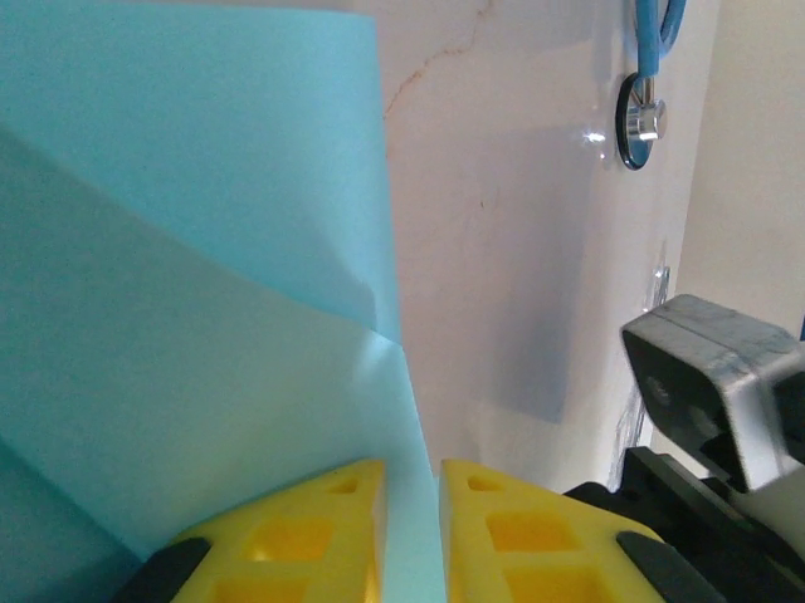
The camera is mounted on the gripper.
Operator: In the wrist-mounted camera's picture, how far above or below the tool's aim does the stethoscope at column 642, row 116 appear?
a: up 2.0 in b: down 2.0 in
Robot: a
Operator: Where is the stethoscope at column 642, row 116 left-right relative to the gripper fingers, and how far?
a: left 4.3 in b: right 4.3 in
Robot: b
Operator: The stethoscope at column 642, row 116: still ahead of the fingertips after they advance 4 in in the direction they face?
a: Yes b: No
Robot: a
